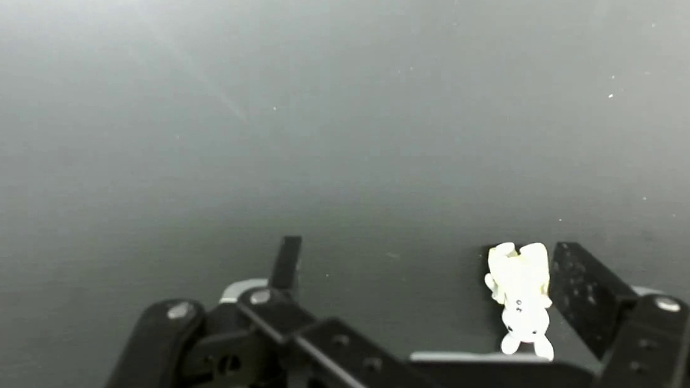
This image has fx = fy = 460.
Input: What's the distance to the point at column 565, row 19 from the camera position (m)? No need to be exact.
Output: The point at column 565, row 19 sits about 0.32 meters away.
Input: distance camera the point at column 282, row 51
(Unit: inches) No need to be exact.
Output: Close to 12 inches.
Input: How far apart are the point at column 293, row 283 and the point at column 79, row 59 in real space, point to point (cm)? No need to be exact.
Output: Straight line: 27 centimeters.
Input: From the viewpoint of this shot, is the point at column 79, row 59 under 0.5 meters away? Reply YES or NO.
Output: YES
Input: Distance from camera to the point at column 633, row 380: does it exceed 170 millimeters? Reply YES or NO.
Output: NO
